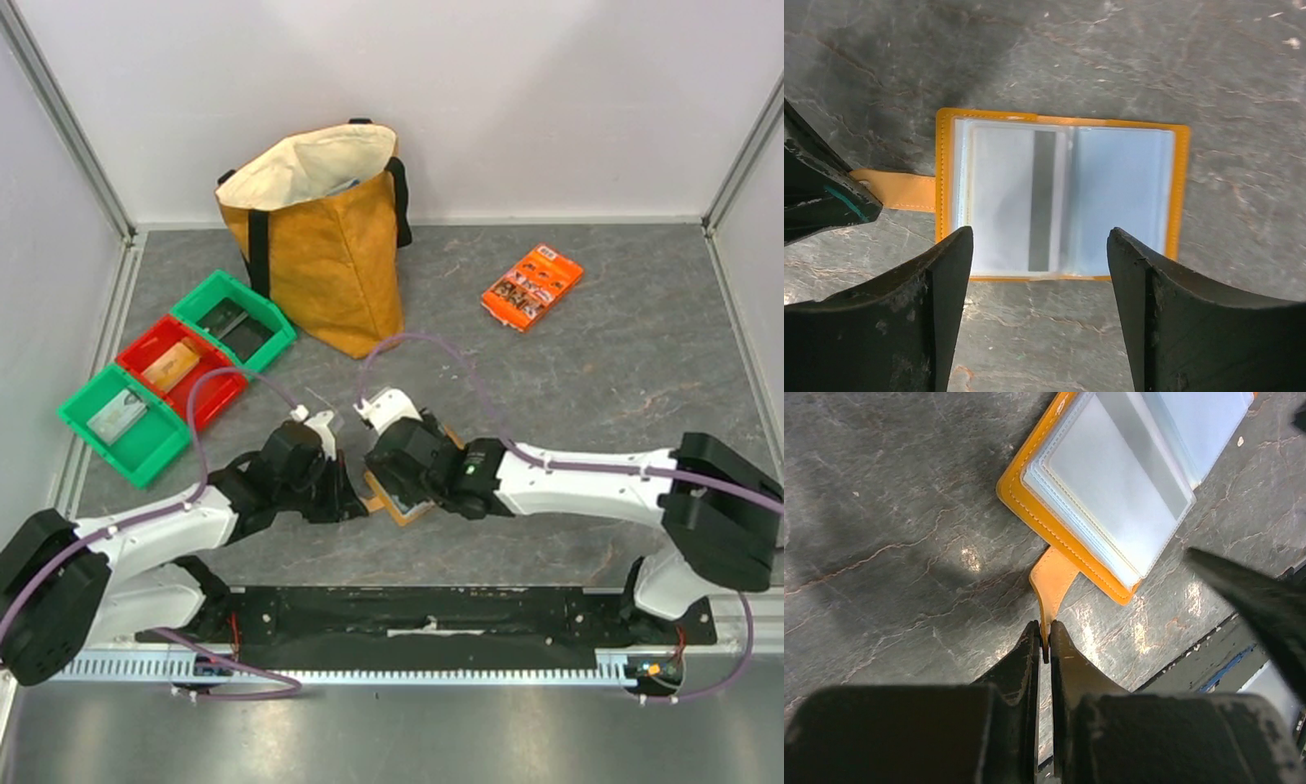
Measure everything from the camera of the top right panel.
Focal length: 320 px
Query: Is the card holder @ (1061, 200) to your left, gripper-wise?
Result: no
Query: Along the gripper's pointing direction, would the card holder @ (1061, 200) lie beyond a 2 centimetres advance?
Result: yes
